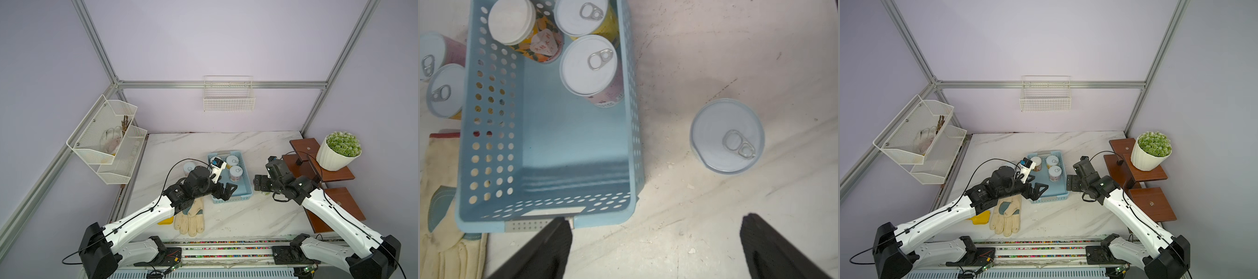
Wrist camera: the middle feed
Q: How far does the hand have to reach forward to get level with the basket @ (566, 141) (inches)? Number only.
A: 7.2
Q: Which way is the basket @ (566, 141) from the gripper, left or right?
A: left
